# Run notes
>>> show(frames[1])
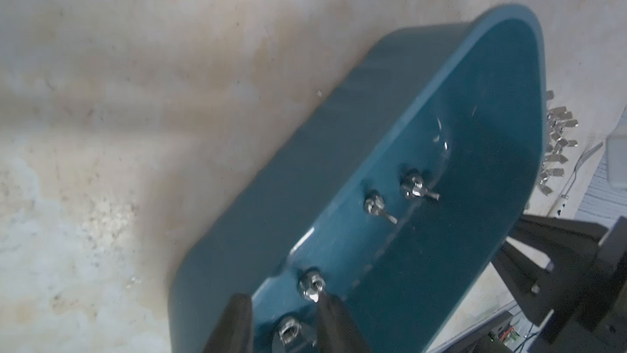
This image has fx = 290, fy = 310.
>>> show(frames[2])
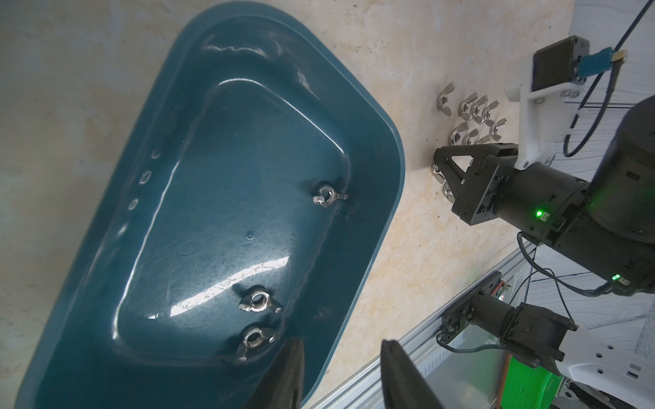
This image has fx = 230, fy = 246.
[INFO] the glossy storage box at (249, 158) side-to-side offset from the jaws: Left: 7 cm
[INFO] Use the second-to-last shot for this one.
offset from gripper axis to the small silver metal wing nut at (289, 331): Right: 1 cm / down: 13 cm
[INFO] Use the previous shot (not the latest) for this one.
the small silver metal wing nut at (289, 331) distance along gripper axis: 7 cm
